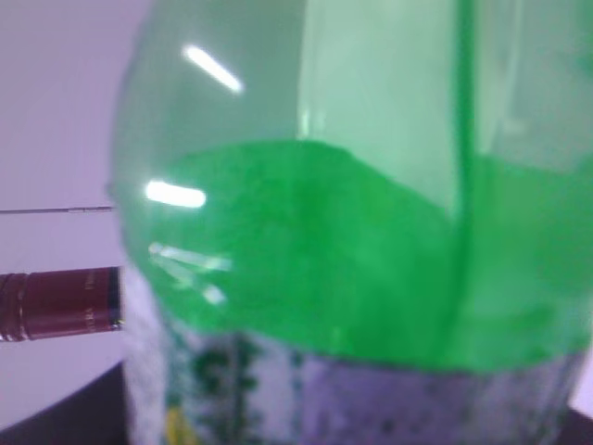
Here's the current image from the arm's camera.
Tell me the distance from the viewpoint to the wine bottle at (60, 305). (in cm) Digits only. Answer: 20.4
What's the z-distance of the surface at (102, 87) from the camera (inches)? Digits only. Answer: 15.5
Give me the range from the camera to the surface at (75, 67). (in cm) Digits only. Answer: 38.7
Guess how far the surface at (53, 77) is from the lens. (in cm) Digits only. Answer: 38.5
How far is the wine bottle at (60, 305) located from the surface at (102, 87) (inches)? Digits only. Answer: 9.8
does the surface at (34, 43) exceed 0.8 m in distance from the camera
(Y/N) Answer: N.
